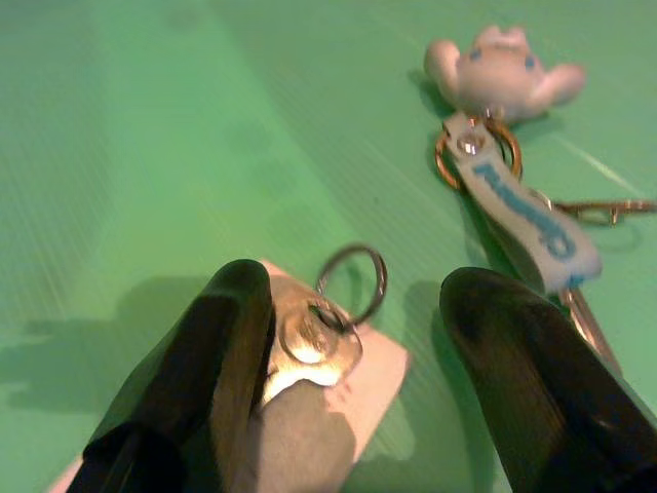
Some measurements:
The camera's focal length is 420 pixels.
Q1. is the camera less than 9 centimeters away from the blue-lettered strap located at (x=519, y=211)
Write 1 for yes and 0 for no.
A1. 0

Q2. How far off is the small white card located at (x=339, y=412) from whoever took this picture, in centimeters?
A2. 9.3

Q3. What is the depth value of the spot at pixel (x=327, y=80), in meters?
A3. 0.161

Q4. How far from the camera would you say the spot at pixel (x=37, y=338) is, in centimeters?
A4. 10.5

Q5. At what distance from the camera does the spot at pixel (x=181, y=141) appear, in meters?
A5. 0.143

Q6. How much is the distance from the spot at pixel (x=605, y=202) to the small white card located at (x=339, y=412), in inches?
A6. 3.9

